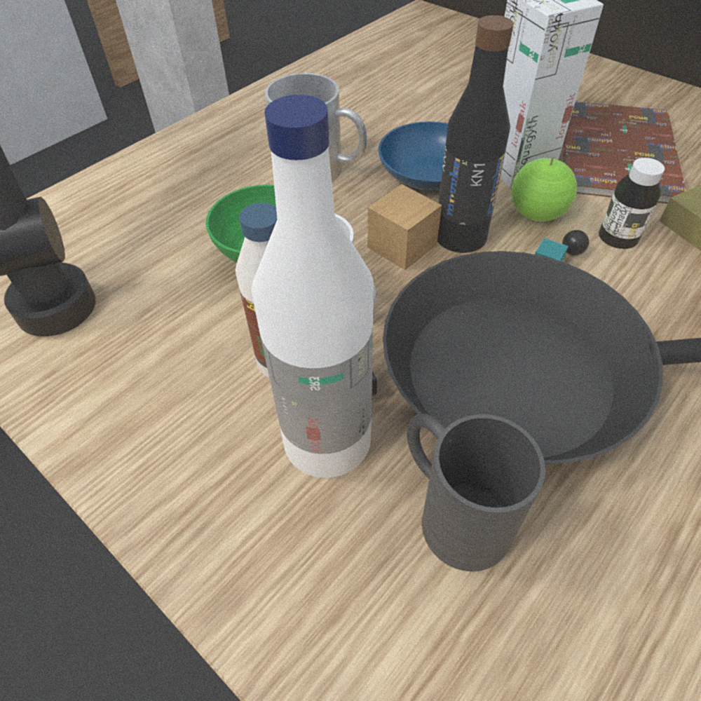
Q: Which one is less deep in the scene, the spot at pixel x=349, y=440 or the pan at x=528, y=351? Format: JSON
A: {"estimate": "spot at pixel x=349, y=440"}
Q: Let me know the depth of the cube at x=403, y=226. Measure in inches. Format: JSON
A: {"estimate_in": 23.7}
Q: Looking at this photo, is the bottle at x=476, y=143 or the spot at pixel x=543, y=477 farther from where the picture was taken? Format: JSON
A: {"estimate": "bottle at x=476, y=143"}
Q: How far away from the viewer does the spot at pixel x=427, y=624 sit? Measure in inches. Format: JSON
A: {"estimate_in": 16.3}
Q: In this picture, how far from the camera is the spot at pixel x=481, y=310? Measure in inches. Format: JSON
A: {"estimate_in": 23.5}
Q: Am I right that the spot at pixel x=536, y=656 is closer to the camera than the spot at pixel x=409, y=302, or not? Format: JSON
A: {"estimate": true}
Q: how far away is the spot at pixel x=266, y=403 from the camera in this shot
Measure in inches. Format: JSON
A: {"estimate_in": 21.1}
